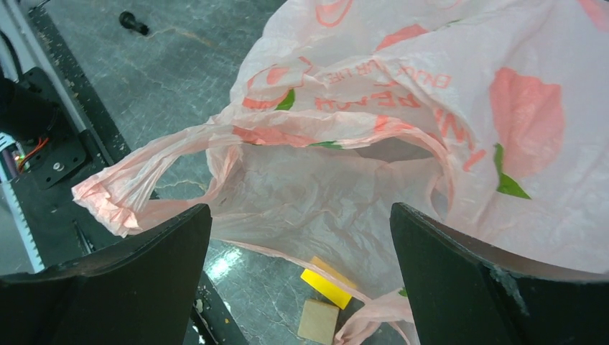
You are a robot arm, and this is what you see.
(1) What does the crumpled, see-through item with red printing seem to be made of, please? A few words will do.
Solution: Thin, translucent plastic film
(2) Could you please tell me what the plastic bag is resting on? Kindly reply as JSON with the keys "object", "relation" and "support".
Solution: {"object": "plastic bag", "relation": "on", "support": "dark grey surface"}
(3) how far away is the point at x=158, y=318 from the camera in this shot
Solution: 9.5 cm
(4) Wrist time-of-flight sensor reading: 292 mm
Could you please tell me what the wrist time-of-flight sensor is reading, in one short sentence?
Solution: The wrist time-of-flight sensor reads 292 mm.
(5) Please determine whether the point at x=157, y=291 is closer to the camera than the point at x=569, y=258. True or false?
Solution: True
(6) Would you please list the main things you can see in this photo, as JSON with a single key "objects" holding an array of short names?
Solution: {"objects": ["white plastic bag with red and green print", "yellow block", "tan block", "black gripper fingers", "black device with coloured wires", "dark grey surface", "speckled floor"]}
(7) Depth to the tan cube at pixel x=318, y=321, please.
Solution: 26.8 cm
